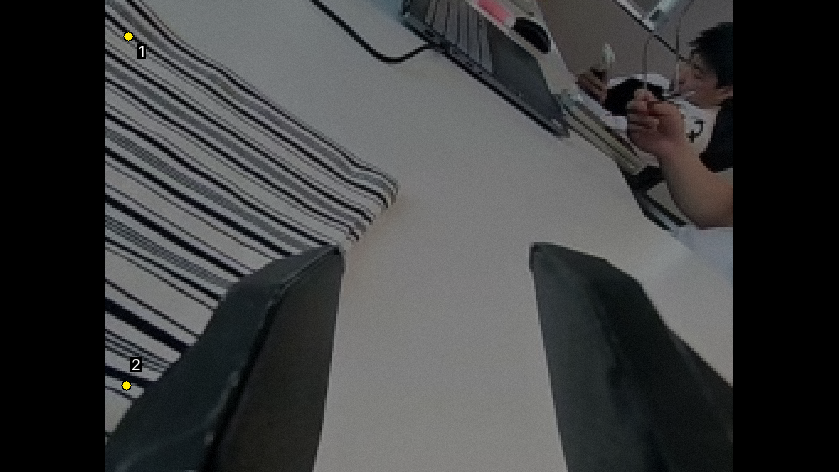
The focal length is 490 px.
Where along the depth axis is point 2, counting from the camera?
The camera is 13.4 centimetres from point 2.
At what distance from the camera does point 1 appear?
Point 1 sits about 23.3 centimetres away.
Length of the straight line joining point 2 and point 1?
Roughly 17.5 centimetres in a straight line.
